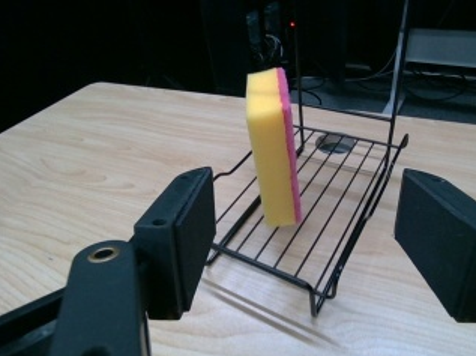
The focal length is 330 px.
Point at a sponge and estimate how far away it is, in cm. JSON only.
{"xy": [269, 114], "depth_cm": 20.9}
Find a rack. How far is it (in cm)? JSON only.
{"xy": [302, 251], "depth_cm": 29.9}
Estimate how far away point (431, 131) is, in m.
0.415
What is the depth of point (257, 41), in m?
1.747
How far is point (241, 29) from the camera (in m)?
1.276
